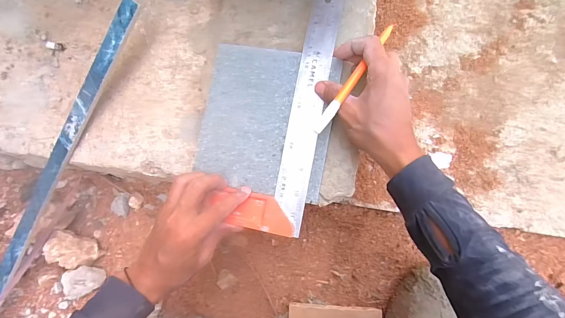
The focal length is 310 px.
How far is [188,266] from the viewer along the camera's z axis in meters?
0.323

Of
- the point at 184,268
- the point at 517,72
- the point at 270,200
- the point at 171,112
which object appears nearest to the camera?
the point at 184,268

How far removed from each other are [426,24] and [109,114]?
483 millimetres

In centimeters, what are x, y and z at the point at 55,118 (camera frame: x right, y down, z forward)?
(-32.1, -5.8, 43.6)

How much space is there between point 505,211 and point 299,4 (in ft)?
1.316

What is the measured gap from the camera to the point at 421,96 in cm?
46.3

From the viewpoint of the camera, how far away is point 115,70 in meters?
0.431

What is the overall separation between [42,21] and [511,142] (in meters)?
0.703

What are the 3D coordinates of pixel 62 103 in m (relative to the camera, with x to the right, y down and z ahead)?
(-0.311, -0.078, 0.436)

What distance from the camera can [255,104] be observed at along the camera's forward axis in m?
0.376

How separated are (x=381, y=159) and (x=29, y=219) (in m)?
0.502

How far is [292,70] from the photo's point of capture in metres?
0.374

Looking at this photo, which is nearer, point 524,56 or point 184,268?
point 184,268

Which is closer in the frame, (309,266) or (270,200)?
(270,200)

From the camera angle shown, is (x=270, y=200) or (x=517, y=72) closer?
(x=270, y=200)

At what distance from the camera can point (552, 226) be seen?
0.424m

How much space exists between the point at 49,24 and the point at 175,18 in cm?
19.6

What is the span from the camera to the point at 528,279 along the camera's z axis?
0.244 m

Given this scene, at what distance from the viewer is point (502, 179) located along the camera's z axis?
0.440 m

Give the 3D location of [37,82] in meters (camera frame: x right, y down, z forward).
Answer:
(-0.353, -0.111, 0.443)

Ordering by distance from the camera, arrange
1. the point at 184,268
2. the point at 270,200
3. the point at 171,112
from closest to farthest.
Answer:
the point at 184,268, the point at 270,200, the point at 171,112

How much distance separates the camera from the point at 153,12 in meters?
0.432

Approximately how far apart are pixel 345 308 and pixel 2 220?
0.621 m
